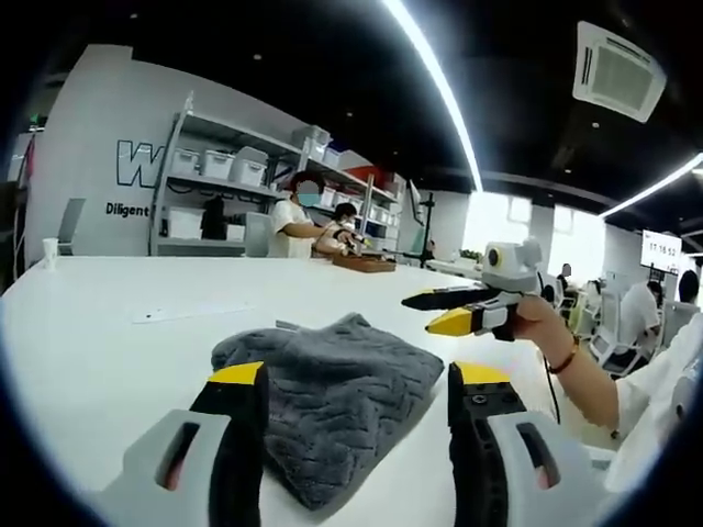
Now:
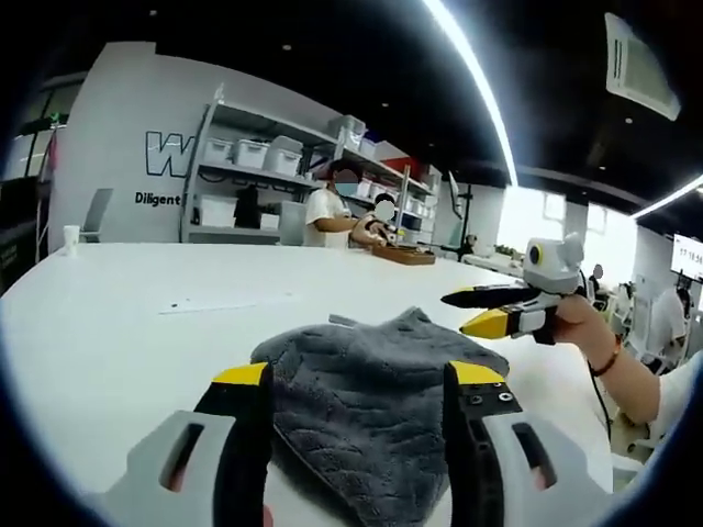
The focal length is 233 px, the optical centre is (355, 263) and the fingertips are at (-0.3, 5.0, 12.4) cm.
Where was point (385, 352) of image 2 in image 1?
[317, 350]
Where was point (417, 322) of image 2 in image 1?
[356, 326]
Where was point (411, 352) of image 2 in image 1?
[345, 351]
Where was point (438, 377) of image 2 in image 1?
[364, 370]
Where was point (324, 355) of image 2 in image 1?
[266, 351]
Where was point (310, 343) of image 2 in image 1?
[255, 342]
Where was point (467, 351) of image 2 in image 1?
[396, 351]
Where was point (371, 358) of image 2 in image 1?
[304, 354]
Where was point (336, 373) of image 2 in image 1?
[276, 366]
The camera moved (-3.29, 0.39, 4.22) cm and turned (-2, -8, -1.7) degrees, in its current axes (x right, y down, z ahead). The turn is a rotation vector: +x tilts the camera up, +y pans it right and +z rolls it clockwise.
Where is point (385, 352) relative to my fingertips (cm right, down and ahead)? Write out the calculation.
In image 1: (317, 350)
Lens distortion: too large to triangulate
Estimated depth ≈ 17.8 cm
Right of the camera ≈ 2.4 cm
Down from the camera ≈ 7.2 cm
Offset = (right, down, depth) - fingertips = (2.4, 7.2, 17.8) - (-0.3, 5.0, 12.4) = (2.7, 2.2, 5.4) cm
Between the fingers? no
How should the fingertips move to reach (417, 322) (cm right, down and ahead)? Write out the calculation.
In image 1: (356, 326)
Lens distortion: too large to triangulate
Estimated depth ≈ 27.6 cm
Right of the camera ≈ 7.8 cm
Down from the camera ≈ 7.3 cm
Offset = (right, down, depth) - fingertips = (7.8, 7.3, 27.6) - (-0.3, 5.0, 12.4) = (8.1, 2.3, 15.2) cm
Between the fingers? no
